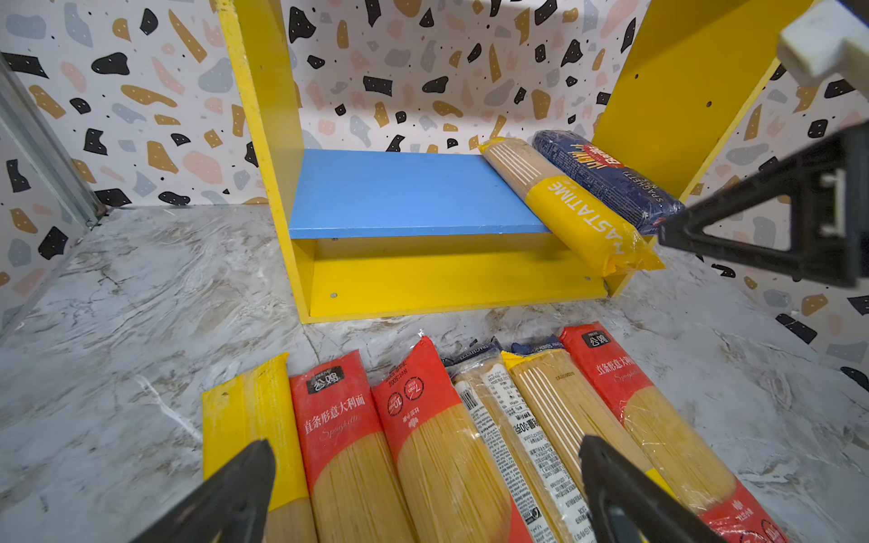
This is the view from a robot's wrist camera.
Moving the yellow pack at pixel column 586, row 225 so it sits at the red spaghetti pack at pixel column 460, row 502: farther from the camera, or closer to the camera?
closer
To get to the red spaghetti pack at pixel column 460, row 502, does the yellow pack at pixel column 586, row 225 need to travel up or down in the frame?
down
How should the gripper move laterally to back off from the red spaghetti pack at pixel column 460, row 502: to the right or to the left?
left
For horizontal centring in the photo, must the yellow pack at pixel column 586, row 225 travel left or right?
left
